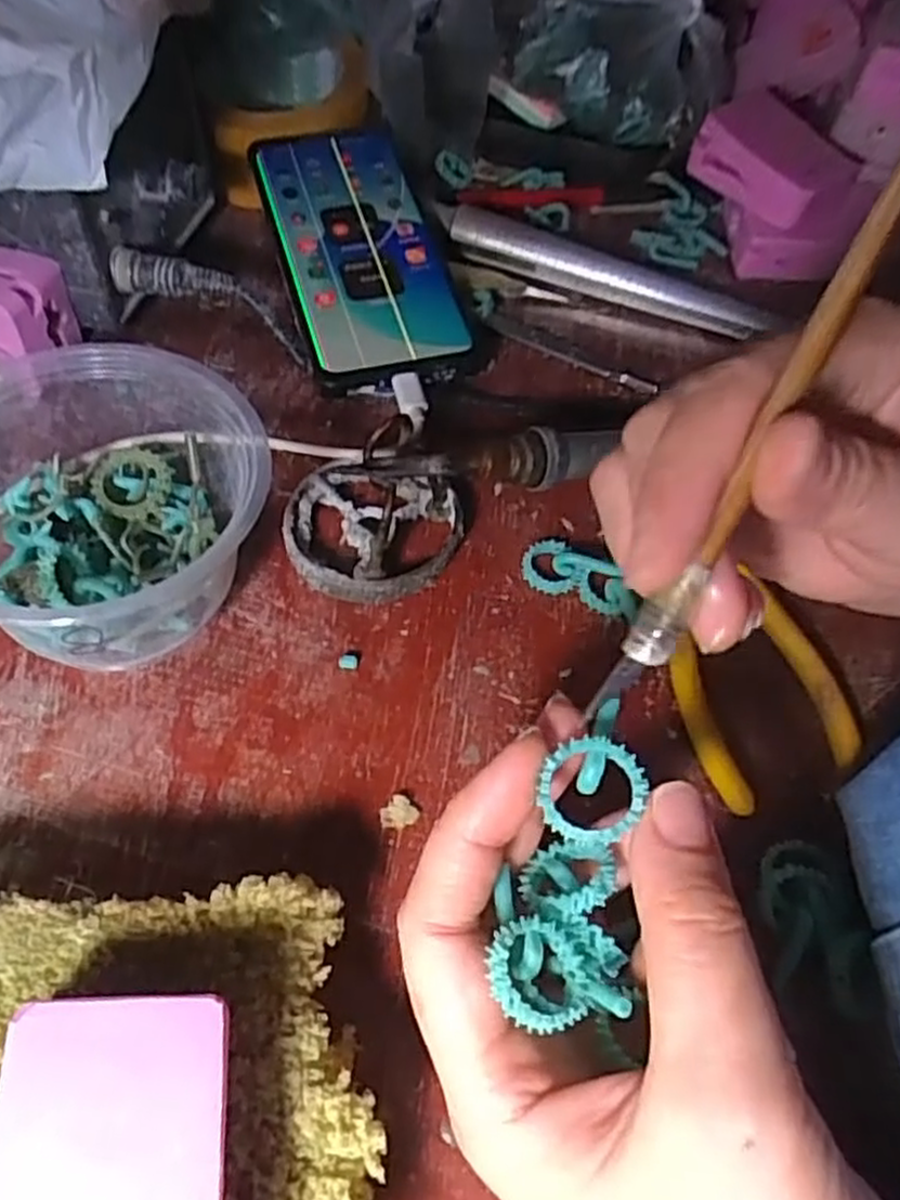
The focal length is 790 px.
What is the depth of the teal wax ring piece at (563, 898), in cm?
18.0
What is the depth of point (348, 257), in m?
0.368
